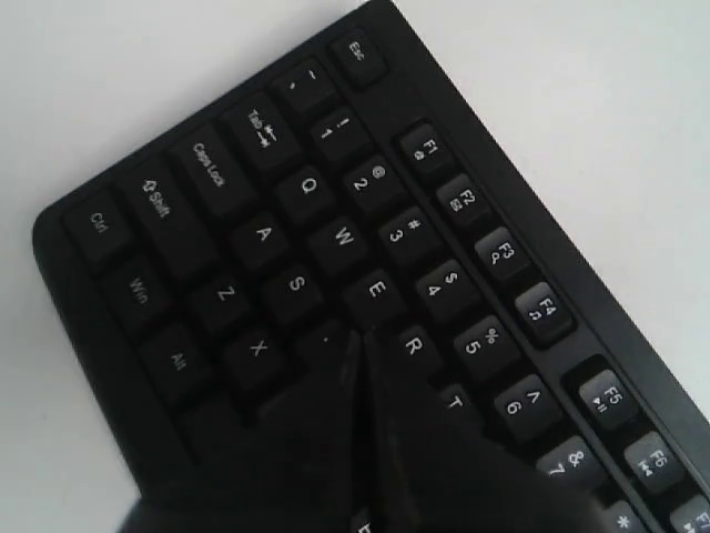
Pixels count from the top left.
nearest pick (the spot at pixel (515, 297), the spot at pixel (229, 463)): The spot at pixel (229, 463)
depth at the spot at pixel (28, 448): 173mm
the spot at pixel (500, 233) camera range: 158mm
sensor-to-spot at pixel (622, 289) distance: 175mm
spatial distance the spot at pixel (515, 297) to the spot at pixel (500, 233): 18mm
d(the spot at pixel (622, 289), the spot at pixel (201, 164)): 138mm
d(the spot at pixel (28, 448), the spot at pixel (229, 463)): 143mm
